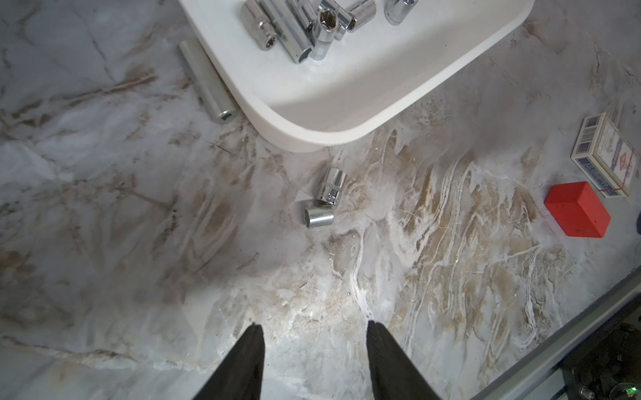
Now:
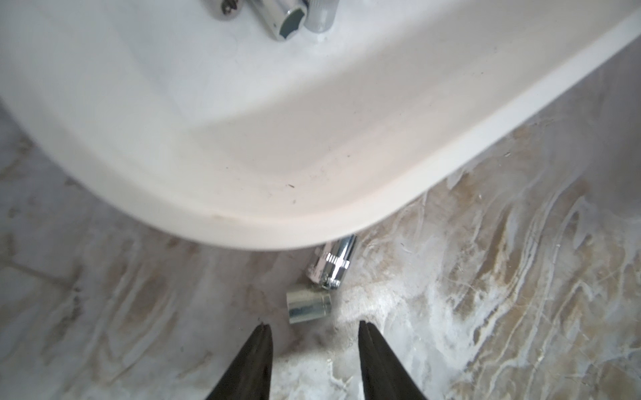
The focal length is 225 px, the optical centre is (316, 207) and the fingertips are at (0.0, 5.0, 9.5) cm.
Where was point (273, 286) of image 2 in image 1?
[296, 211]
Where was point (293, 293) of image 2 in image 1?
[311, 209]
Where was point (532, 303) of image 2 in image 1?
[449, 226]
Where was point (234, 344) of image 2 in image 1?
[272, 248]
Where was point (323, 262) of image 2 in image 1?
[329, 189]
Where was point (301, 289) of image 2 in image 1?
[315, 208]
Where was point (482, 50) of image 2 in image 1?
[409, 75]
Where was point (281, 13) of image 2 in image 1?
[300, 49]
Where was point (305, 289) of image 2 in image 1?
[318, 208]
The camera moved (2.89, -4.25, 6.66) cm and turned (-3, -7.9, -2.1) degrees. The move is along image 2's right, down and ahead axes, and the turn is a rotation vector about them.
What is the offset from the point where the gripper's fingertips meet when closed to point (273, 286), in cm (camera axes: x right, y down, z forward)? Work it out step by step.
Same point in image 1: (296, 211)
Lens distortion: small
Corrected for the turn = (296, 211) rotated by (3, 7.9, 2.1) degrees = (327, 199)
Parallax in y = 199 - 286 = -87 px
Pixels from centre = 199 - 207 = -8 px
Depth = (focal length × move down - pixels from centre × move ahead) / parallax = (225 × (-4.25) - (-8) × 6.66) / (-87) = (-956.25 - (-53.28)) / (-87) = -902.97 / (-87) = 10.4 cm
Right of the camera ≈ -2.0 cm
Down from the camera ≈ 3.4 cm
From the fingertips = (right, down, depth) - fingertips = (-2.0, 3.4, 10.4) - (0.0, 5.0, 9.5) = (-2.0, -1.6, 0.9) cm
Between the fingers? no
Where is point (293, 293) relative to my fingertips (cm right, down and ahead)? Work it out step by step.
Same point in image 1: (311, 209)
Lens distortion: small
Corrected for the turn = (311, 209) rotated by (3, 7.9, 2.1) degrees = (342, 198)
Parallax in y = 198 - 293 = -95 px
Pixels from centre = 198 - 207 = -9 px
Depth = (focal length × move down - pixels from centre × move ahead) / parallax = (225 × (-4.25) - (-9) × 6.66) / (-95) = (-956.25 - (-59.94)) / (-95) = -896.31 / (-95) = 9.4 cm
Right of the camera ≈ -1.0 cm
Down from the camera ≈ 3.3 cm
From the fingertips = (right, down, depth) - fingertips = (-1.0, 3.3, 9.4) - (0.0, 5.0, 9.5) = (-1.0, -1.7, -0.1) cm
Between the fingers? maybe
